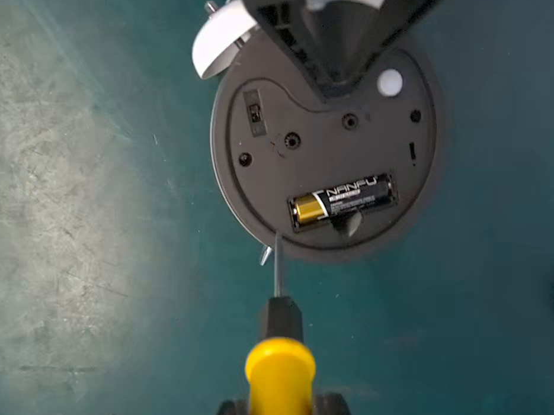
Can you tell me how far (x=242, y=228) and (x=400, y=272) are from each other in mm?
111

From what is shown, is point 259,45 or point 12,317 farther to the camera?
point 12,317

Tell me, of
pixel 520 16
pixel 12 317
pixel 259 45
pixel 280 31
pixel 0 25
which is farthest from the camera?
pixel 520 16

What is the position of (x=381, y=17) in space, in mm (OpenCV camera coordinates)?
(34, -58, 131)

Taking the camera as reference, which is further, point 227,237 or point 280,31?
point 227,237

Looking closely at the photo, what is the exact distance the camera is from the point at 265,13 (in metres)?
0.12

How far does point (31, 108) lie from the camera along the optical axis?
21.5 centimetres

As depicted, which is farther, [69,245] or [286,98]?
[69,245]

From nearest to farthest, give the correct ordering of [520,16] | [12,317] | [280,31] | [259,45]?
[280,31] < [259,45] < [12,317] < [520,16]

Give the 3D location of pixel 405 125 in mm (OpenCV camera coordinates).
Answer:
(63, -38, 200)

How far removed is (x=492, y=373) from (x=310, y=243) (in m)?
0.19

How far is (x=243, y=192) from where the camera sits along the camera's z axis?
0.634ft

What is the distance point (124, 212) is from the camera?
23.2 cm

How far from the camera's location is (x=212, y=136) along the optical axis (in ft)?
0.62

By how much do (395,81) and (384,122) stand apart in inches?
0.71

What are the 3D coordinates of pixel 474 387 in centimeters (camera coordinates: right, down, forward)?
(14.2, 12.1, 29.5)

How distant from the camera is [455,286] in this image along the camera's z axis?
280mm

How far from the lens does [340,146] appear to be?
196mm

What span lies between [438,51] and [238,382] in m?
0.24

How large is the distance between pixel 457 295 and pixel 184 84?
0.22 m

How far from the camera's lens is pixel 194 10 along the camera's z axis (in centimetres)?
22.4

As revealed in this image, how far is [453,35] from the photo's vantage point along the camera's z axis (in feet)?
0.83

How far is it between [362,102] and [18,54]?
18.4 centimetres
